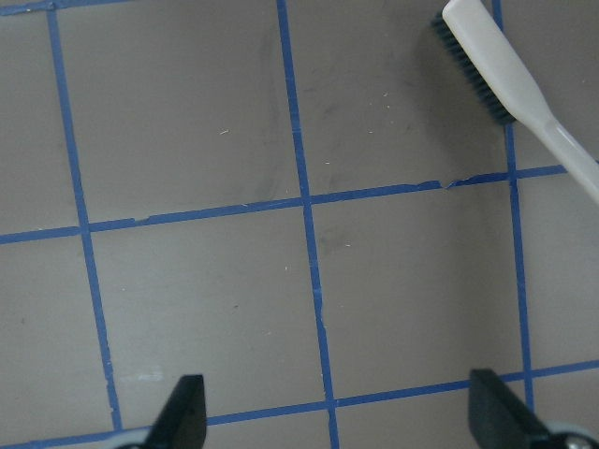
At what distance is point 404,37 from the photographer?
47.3cm

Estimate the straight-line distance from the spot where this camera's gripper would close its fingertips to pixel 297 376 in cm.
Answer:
35.9

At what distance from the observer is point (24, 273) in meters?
0.475

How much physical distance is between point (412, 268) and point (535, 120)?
0.652 ft

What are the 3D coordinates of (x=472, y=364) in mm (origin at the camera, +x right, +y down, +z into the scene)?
(202, 163, 510)

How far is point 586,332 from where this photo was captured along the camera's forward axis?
1.686 feet

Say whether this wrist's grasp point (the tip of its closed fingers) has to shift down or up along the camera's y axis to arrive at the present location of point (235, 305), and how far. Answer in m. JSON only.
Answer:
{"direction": "down", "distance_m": 0.032}

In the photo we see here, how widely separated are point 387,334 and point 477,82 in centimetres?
30.0

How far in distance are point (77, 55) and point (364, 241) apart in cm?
36.8

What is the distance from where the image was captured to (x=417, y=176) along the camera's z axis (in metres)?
0.487

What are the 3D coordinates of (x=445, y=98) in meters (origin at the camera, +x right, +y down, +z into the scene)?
(0.160, -0.141, 0.481)

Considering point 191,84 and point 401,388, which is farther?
point 401,388

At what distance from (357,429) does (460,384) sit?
0.132 meters

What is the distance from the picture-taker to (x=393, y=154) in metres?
0.484

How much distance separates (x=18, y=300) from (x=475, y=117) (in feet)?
1.793

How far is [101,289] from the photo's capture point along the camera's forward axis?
481 mm

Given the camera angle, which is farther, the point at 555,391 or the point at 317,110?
the point at 555,391

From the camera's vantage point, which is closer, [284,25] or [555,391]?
[284,25]

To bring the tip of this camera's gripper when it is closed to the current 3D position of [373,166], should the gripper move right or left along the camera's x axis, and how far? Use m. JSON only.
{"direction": "right", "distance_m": 0.069}

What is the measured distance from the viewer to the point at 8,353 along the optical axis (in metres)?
0.481

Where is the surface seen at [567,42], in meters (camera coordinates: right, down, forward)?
(0.298, -0.205, 0.482)

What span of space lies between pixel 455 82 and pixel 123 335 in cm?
46.5

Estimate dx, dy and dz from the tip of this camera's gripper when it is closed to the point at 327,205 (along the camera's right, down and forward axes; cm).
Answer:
(1.7, -8.1, 32.5)

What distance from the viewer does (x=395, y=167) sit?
485mm

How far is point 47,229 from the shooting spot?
0.472 m
